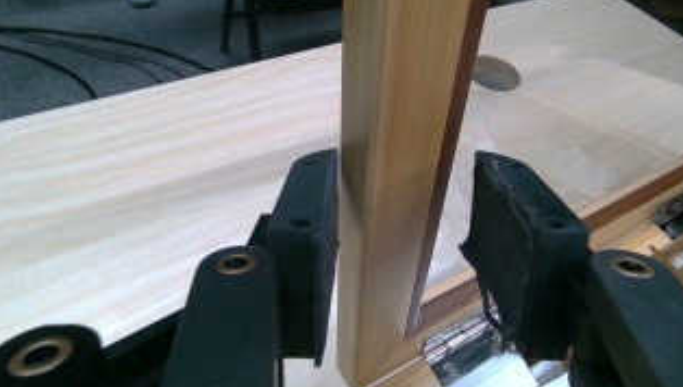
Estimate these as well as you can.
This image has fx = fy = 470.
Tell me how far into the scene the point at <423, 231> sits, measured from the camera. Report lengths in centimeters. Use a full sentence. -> From the viewpoint of this photo, the point at <423, 231> is 11.0 cm away.
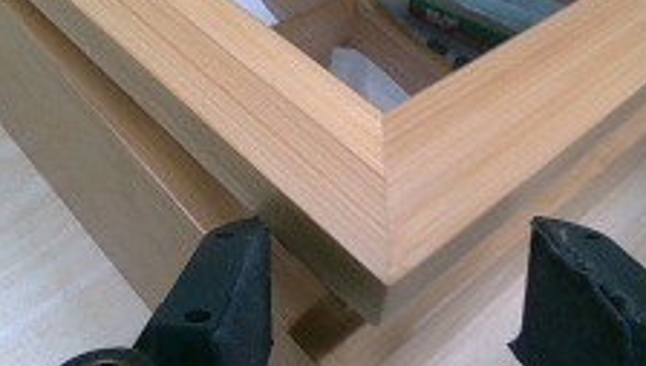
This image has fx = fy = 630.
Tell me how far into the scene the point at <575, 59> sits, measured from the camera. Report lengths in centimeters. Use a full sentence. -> From the viewpoint of this photo, the point at <575, 59> is 10.4 cm away.
